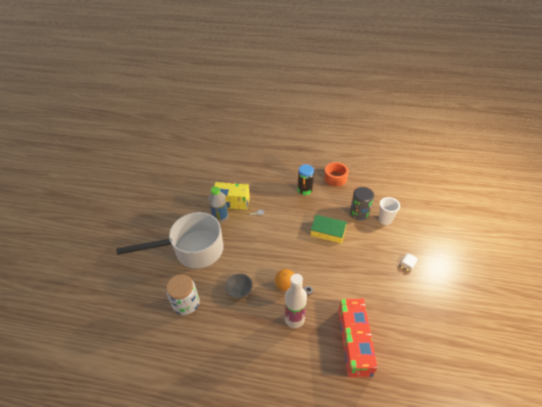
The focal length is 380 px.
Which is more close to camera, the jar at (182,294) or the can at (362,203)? The jar
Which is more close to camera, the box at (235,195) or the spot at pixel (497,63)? The box at (235,195)
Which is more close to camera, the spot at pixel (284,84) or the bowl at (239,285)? The bowl at (239,285)
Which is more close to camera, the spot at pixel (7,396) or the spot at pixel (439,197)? The spot at pixel (7,396)
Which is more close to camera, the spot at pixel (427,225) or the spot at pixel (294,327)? The spot at pixel (294,327)
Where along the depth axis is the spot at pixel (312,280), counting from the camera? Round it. 4 ft
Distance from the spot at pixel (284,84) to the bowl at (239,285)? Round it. 4 ft
